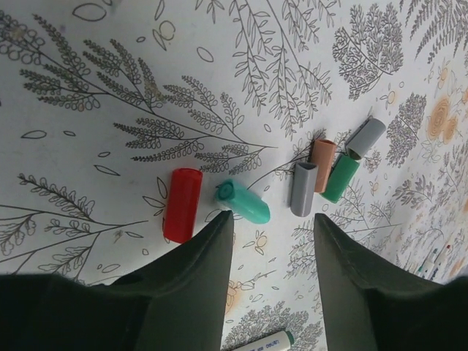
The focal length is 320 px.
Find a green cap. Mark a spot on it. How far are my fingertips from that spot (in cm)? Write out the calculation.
Where the fingertips would meet: at (275, 218), depth: about 14.9 cm
Green cap: at (346, 167), depth: about 20.0 cm
Forward = object depth - fingertip depth = 20.0 - 14.9 = 5.1 cm
Right of the fingertips: about 4.4 cm
Down from the fingertips: about -2.6 cm
Total distance = sqrt(forward^2 + right^2 + down^2) = sqrt(5.1^2 + 4.4^2 + (-2.6)^2) = 7.2 cm
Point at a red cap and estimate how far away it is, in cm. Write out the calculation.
Position in the image: (186, 177)
Edges: (168, 203), (197, 207)
Span in pixels = sqrt((197 - 168)^2 + (207 - 203)^2) = 29 px
True span: about 1.2 cm
Depth = focal length * true span / span in pixels = 320 * 1.2 / 29 = 13.2 cm
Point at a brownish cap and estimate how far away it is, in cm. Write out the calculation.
Position in the image: (325, 148)
Edges: (316, 192), (326, 139)
Span in pixels = sqrt((326 - 316)^2 + (192 - 139)^2) = 54 px
True span: about 3.2 cm
Depth = focal length * true span / span in pixels = 320 * 3.2 / 54 = 19.0 cm
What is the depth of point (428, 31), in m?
0.223
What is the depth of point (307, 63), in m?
0.157
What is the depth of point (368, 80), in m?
0.197
